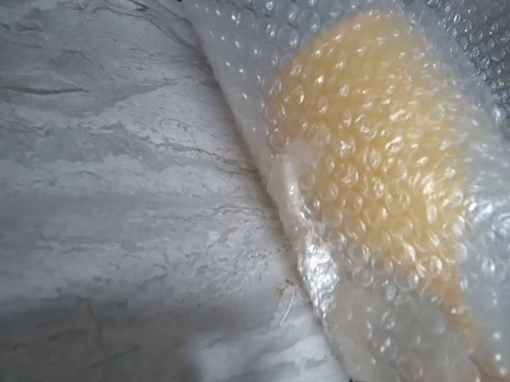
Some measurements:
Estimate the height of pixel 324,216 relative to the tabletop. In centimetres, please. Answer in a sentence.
Measured up from the tabletop, pixel 324,216 is at 2.1 cm.
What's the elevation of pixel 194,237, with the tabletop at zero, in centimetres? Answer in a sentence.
Pixel 194,237 is 0.0 cm above the tabletop.
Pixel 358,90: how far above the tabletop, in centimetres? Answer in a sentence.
Measured up from the tabletop, pixel 358,90 is at 5.9 cm.
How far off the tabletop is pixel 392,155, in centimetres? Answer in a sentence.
Relative to the tabletop, the height of pixel 392,155 is 5.7 cm.
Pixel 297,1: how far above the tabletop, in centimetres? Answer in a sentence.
Relative to the tabletop, the height of pixel 297,1 is 5.9 cm.
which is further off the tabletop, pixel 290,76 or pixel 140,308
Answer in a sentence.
Of pixel 290,76 and pixel 140,308, pixel 290,76 is higher.
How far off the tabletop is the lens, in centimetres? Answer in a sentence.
The camera is 10.9 cm above the tabletop.
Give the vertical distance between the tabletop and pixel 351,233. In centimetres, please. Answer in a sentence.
Measured up from the tabletop, pixel 351,233 is at 2.7 cm.
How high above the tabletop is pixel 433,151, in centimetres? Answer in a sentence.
Pixel 433,151 is 6.7 cm above the tabletop.
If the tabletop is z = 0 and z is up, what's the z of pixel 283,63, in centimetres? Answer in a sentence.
Relative to the tabletop, the height of pixel 283,63 is 4.1 cm.
